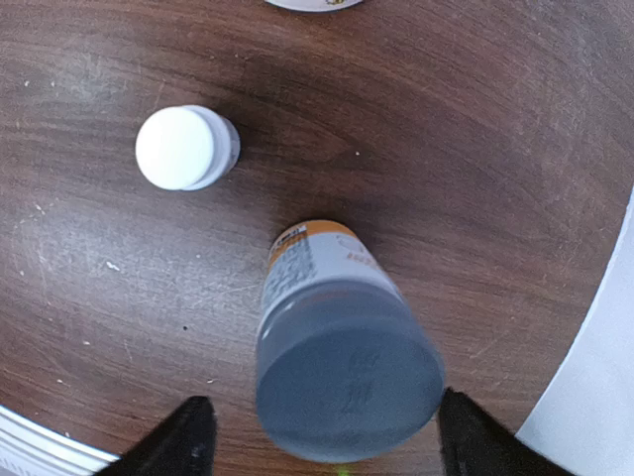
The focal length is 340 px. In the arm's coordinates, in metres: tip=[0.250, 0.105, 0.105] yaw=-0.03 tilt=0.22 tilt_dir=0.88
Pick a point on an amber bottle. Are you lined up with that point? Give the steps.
Amber bottle: pixel (347, 368)
Spot straight below the gripper: (327, 415)
Error right in the picture ≈ 0.003 m
Error up in the picture ≈ 0.029 m
Picture right, in the arm's axes = (cos(yaw), sin(yaw)) = (cos(-0.03), sin(-0.03)) = (1.000, -0.030)
Picture up, in the arm's axes = (-sin(yaw), cos(yaw)) = (0.030, 1.000)
Move = error right × picture right + error up × picture up = 0.003 × (1.000, -0.030) + 0.029 × (0.030, 1.000) = (0.004, 0.029) m
Target = tip + move = (0.250, 0.105) + (0.004, 0.029) = (0.254, 0.134) m
Length of the move = √(0.004² + 0.029²) = 0.029 m
Lined up (within 0.02 m)? 0.029 ≥ 0.02, so no
